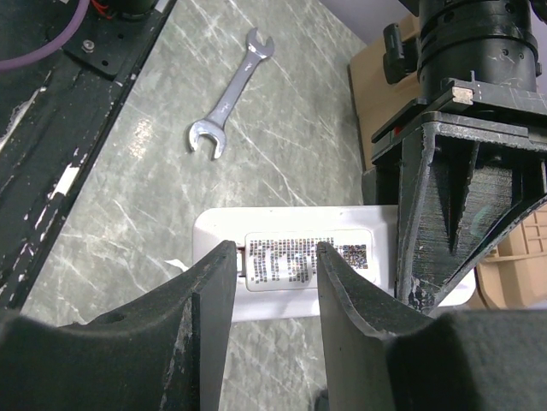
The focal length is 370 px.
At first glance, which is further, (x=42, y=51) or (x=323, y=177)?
(x=323, y=177)

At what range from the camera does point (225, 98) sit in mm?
479

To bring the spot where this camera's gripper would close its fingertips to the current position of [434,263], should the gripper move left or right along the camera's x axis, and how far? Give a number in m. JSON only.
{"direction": "right", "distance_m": 0.068}

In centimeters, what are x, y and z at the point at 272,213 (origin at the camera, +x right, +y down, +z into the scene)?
(0.0, 0.4, 16.5)

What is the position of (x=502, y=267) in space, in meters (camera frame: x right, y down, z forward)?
(0.269, 0.072, 0.420)

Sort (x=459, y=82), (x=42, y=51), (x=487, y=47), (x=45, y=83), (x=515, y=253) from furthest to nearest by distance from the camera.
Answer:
(x=515, y=253)
(x=45, y=83)
(x=42, y=51)
(x=487, y=47)
(x=459, y=82)

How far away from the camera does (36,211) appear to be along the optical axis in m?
0.340

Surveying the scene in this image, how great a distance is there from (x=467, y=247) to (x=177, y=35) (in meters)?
0.429

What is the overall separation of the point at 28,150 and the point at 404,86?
46.9cm

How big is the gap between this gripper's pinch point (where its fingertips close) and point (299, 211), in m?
0.026

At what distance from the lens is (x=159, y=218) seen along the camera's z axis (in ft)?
1.323

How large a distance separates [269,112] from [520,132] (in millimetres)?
397

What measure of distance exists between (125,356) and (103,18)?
0.445 metres

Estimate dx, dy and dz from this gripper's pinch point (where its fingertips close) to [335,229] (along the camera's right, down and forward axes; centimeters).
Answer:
(2.7, -0.7, 1.6)

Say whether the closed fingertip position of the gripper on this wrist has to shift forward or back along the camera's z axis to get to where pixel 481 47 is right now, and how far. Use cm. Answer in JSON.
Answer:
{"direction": "forward", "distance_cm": 2.5}

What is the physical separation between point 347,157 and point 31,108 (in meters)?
0.425

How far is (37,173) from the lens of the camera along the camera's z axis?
1.134 ft

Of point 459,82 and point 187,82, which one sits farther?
point 187,82

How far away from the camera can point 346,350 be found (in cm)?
6.9

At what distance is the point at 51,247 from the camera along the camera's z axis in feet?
1.122

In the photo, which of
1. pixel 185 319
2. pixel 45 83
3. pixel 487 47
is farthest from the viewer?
pixel 45 83

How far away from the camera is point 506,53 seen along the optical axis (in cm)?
17.3

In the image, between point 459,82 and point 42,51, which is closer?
point 459,82

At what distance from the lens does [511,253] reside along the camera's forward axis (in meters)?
0.414

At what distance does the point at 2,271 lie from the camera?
318 millimetres

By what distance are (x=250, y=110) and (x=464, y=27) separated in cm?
34.9

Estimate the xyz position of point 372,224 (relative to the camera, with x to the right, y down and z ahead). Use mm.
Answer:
(46, 9, 170)
